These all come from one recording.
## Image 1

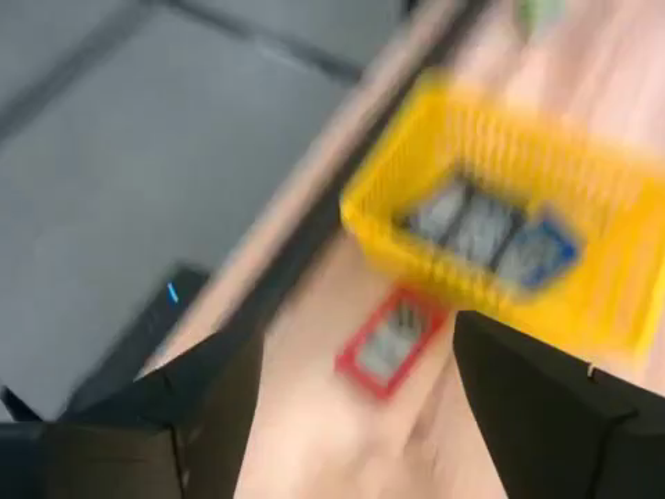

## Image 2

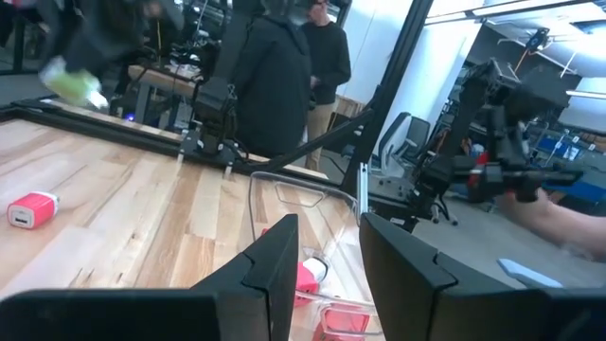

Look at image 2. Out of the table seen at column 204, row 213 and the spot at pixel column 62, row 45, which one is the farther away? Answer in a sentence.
As for the table seen at column 204, row 213 and the spot at pixel column 62, row 45, the farther away is the table seen at column 204, row 213.
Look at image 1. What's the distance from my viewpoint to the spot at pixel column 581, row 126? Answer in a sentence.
Measured from the camera, the spot at pixel column 581, row 126 is 32.7cm away.
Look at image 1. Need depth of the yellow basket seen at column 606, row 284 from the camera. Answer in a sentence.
Relative to the camera, the yellow basket seen at column 606, row 284 sits at a depth of 25.1cm.
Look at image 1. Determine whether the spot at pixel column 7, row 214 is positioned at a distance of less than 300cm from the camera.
Yes
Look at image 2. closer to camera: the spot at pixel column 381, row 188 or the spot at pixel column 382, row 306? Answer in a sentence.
In the comparison between the spot at pixel column 381, row 188 and the spot at pixel column 382, row 306, the closer to the camera is the spot at pixel column 382, row 306.
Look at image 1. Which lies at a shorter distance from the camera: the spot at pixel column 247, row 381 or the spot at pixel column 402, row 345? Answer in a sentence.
Of the spot at pixel column 402, row 345 and the spot at pixel column 247, row 381, the one nearer the lens is the spot at pixel column 247, row 381.
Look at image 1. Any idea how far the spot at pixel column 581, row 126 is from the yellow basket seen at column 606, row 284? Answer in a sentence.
The distance from the spot at pixel column 581, row 126 to the yellow basket seen at column 606, row 284 is 13.6cm.
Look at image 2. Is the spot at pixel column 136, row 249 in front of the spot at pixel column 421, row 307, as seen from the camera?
No
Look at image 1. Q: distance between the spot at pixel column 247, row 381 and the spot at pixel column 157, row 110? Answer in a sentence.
The distance of the spot at pixel column 247, row 381 from the spot at pixel column 157, row 110 is about 145.1cm.
